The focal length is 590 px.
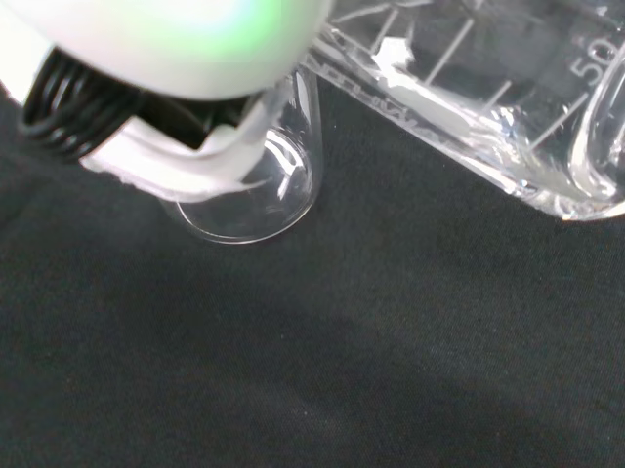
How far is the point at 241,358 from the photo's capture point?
0.20 meters

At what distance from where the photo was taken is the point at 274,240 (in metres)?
0.22

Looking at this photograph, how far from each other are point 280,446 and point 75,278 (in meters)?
0.10

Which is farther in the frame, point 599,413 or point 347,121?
point 347,121

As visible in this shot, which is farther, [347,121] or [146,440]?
[347,121]

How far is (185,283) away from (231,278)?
0.02 m

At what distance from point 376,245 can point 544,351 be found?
66 mm

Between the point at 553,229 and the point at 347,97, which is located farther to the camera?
the point at 347,97

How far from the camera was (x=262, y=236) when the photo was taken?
21.9cm

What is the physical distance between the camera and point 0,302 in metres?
0.21

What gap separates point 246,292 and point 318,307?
0.085ft

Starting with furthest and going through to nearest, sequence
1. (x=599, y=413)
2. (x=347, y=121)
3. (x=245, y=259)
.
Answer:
1. (x=347, y=121)
2. (x=245, y=259)
3. (x=599, y=413)

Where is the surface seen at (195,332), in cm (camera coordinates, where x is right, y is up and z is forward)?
(-4.0, -3.3, 20.2)

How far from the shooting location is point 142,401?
192mm

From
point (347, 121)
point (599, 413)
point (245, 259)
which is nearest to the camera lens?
point (599, 413)

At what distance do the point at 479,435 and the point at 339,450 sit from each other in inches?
1.67

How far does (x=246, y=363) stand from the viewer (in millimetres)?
196

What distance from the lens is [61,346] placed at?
0.20 meters

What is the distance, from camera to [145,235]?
0.729ft

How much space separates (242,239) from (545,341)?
10.9cm

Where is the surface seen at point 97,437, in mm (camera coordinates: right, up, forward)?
(-68, -63, 187)

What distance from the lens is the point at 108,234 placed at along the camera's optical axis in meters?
0.22

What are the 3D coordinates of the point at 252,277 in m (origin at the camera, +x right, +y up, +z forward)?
(-0.022, -0.015, 0.212)
